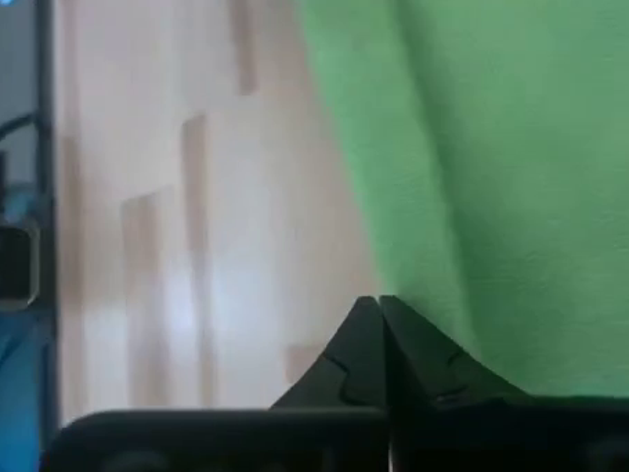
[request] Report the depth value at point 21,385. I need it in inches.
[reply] About 9.6 inches from the camera.
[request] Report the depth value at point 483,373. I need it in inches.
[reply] About 2.6 inches from the camera.
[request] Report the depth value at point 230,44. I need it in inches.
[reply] About 7.7 inches from the camera.
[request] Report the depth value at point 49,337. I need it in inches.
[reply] About 9.3 inches from the camera.
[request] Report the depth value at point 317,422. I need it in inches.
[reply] About 1.3 inches from the camera.
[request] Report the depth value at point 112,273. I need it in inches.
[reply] About 8.5 inches from the camera.
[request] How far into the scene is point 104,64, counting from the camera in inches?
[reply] Depth: 9.5 inches.
